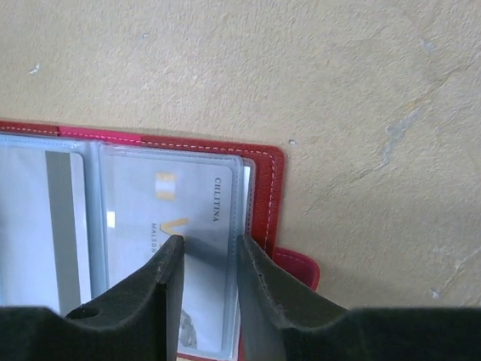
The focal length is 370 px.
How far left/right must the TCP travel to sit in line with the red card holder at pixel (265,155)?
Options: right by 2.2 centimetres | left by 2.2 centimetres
right by 2.2 centimetres
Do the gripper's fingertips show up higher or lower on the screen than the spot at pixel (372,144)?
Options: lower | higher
lower
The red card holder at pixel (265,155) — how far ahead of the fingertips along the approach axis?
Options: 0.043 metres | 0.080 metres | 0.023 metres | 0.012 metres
0.023 metres
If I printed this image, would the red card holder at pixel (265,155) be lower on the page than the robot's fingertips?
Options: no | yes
no
